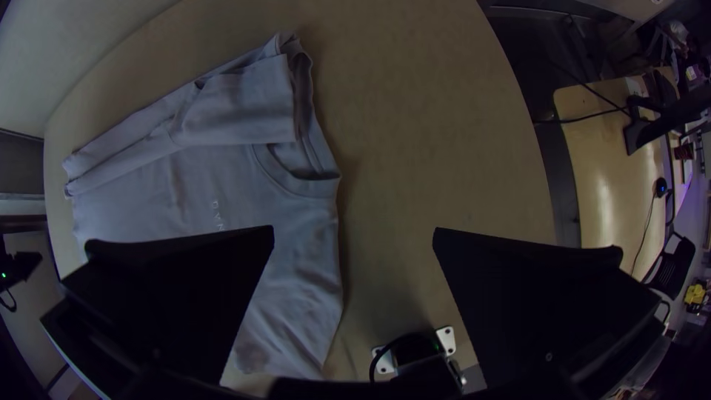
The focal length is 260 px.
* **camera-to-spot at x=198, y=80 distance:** 12.0 inches
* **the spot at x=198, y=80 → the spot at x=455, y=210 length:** 15.6 inches
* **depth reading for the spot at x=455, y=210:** 11.8 inches
